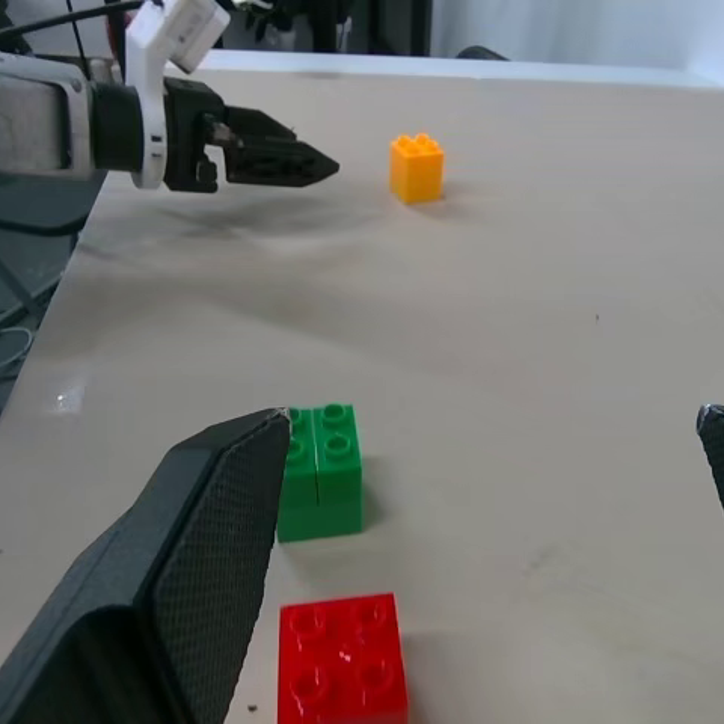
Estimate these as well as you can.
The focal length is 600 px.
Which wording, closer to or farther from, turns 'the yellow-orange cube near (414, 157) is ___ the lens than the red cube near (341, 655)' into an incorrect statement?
Closer to.
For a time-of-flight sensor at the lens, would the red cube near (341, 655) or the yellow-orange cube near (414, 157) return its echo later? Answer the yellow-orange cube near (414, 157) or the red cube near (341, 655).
The yellow-orange cube.
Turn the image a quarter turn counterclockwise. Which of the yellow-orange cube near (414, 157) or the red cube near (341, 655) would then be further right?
The red cube.
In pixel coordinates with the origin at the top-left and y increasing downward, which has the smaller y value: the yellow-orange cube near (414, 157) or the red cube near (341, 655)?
The yellow-orange cube.
